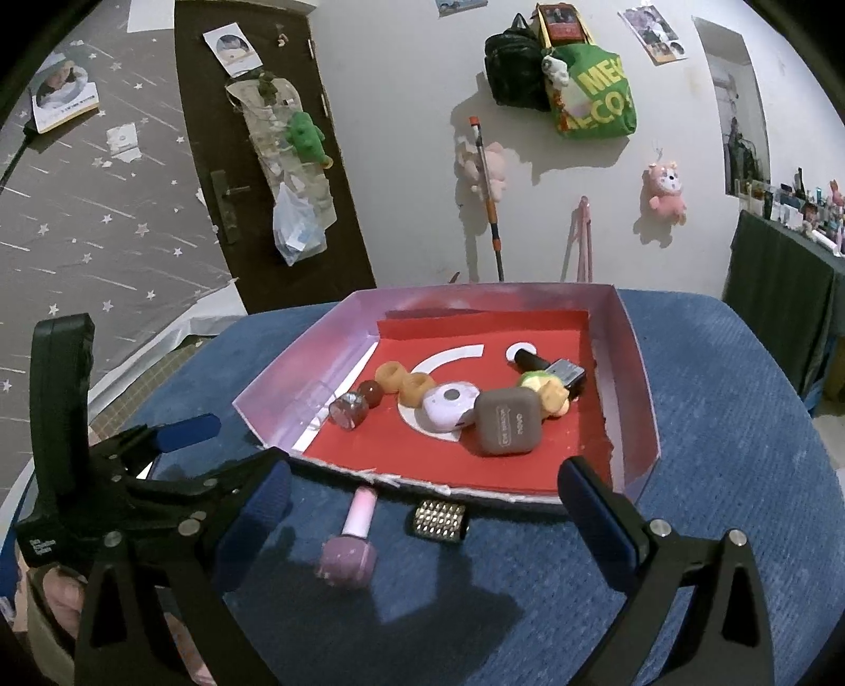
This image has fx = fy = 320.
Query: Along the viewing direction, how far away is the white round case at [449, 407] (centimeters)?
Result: 26.2 cm
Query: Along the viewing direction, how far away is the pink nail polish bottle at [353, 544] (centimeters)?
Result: 18.1 cm
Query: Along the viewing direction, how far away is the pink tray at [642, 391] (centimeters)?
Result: 17.4 cm
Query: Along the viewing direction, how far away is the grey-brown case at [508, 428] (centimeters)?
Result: 22.3 cm
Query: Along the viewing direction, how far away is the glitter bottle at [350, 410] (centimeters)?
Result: 28.7 cm
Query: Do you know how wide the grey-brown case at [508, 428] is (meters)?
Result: 0.048 m
